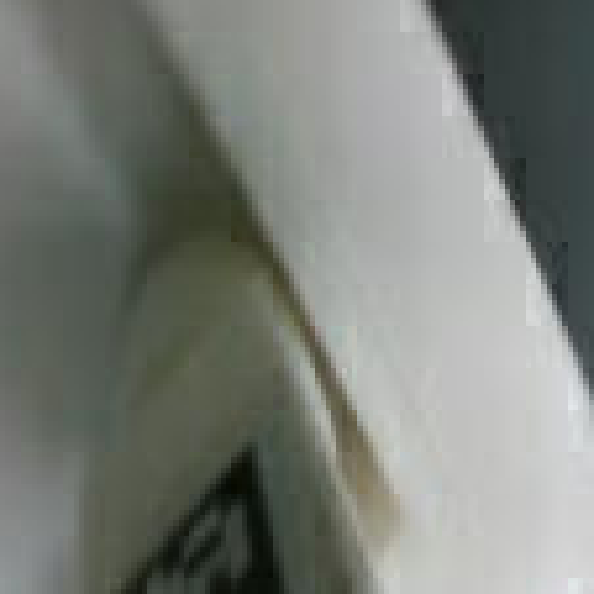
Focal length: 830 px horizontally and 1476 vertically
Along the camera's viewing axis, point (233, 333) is 11.3 cm out.
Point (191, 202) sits 13.9 cm from the camera.
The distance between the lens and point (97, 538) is 10.1 cm.
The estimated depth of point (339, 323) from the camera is 11.9 cm.
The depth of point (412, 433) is 12.4 cm.
